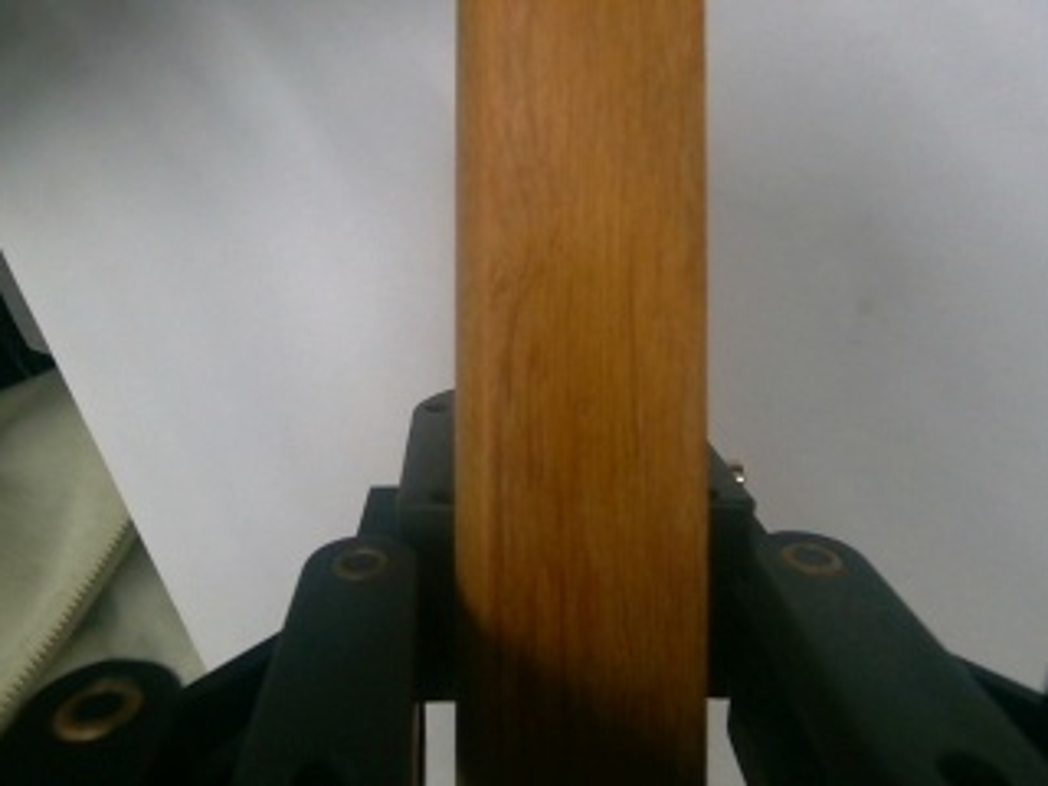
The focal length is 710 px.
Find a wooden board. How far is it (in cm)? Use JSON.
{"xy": [581, 73], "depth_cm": 7.0}
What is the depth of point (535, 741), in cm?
7.3
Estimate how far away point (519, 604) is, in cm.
7.2
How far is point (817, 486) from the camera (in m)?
0.16
